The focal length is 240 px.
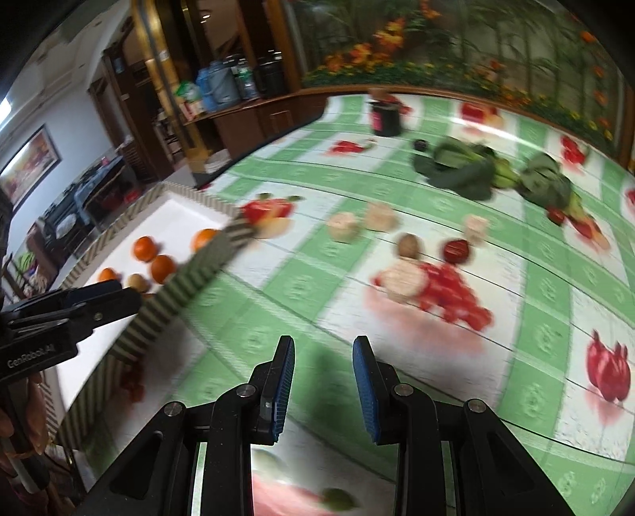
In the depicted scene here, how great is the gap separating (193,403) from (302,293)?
0.386 ft

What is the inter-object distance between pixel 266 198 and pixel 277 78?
1.25 meters

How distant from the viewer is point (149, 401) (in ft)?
0.48

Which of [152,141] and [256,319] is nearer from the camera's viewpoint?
[256,319]

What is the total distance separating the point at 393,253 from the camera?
0.636 feet

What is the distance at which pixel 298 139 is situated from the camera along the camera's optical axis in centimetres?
40.8

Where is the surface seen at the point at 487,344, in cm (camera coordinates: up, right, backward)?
(-4.1, 11.2, -13.1)

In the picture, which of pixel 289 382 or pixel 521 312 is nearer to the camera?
pixel 289 382

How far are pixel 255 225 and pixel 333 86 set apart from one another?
3.941 ft

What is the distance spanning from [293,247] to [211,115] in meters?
1.63

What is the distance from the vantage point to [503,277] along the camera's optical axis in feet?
0.52

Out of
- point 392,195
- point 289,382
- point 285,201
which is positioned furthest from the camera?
point 285,201

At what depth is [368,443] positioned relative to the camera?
0.11 m

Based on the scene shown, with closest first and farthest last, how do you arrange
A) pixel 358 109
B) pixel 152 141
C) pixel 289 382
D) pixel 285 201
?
1. pixel 289 382
2. pixel 285 201
3. pixel 358 109
4. pixel 152 141

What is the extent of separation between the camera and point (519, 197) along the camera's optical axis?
0.700ft

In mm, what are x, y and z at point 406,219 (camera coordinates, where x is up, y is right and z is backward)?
(59, 82, -215)

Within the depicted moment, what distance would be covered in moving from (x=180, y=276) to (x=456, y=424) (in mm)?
209

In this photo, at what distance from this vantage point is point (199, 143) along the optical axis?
1658 millimetres

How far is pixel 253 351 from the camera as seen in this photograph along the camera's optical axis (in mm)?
163

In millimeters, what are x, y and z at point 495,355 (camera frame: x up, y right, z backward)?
(-48, 116, -125)

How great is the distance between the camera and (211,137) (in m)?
1.64

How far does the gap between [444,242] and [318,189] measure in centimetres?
16.2

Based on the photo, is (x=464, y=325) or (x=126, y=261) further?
(x=126, y=261)
